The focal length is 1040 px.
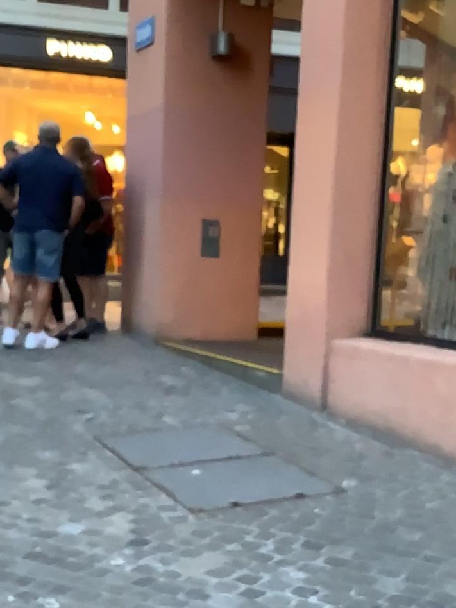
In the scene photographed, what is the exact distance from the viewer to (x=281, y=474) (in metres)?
4.54

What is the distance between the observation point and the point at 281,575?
3324 mm

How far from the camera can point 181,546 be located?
362 cm

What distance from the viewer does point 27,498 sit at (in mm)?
4198
